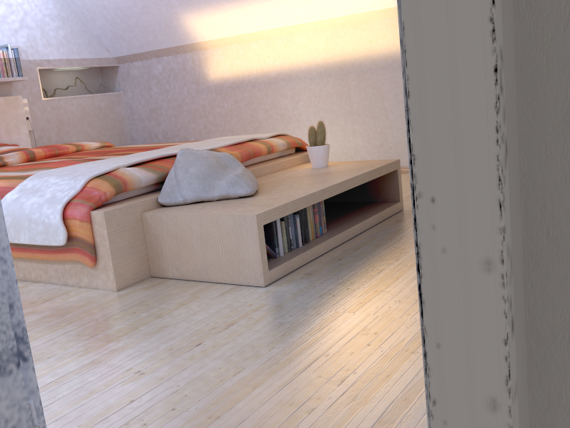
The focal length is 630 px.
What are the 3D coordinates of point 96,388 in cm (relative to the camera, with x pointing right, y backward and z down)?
(-54, -182, 50)

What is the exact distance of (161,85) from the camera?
646cm

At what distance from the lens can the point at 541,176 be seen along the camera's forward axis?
0.62 metres

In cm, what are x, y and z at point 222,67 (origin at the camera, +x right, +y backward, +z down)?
(-60, -601, -139)

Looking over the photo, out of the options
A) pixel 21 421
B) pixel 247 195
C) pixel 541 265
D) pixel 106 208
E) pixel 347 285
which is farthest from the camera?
pixel 247 195

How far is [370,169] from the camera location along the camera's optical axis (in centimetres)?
347

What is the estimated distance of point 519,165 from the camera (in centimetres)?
63

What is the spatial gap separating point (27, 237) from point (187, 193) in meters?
0.76

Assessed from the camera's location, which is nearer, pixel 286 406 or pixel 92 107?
pixel 286 406

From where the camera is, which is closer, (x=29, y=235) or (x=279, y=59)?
(x=29, y=235)

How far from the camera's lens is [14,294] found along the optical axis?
117 cm

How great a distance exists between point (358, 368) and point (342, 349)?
142mm

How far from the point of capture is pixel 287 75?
565cm

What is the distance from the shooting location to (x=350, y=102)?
212 inches

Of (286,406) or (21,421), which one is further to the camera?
(286,406)

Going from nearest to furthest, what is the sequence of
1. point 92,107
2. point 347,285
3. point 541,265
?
point 541,265, point 347,285, point 92,107

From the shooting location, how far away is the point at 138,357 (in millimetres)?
2014

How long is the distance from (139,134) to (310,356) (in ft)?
17.5

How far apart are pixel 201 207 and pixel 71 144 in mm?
2543

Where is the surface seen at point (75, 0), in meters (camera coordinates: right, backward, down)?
(-2.00, -6.06, -2.04)

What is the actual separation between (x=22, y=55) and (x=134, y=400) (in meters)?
4.90

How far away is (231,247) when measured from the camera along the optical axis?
2.64 metres

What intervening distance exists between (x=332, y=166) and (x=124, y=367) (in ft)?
6.96
